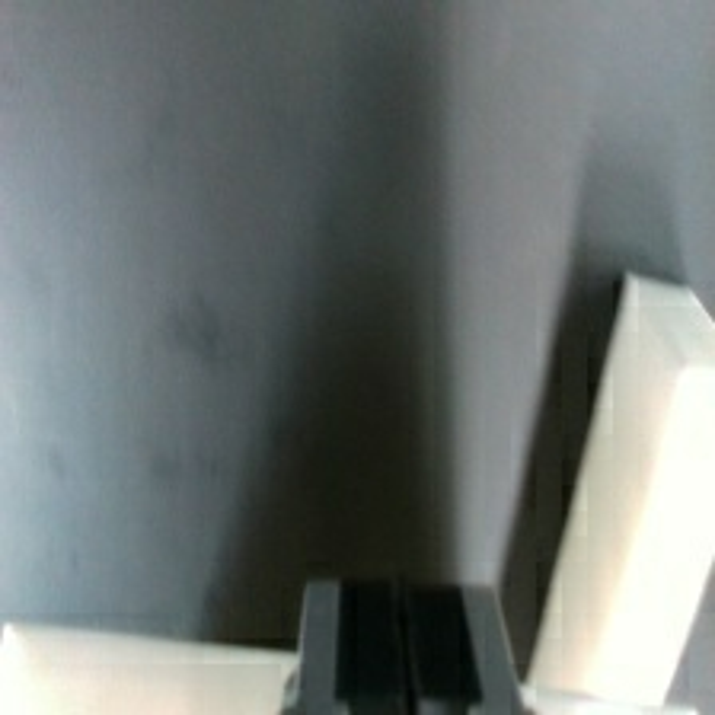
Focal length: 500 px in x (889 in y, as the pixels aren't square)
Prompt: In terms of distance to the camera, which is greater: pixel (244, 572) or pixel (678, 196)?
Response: Pixel (244, 572).

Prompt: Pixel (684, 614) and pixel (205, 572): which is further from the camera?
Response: Pixel (205, 572).

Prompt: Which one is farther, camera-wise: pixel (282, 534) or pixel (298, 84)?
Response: Pixel (282, 534).

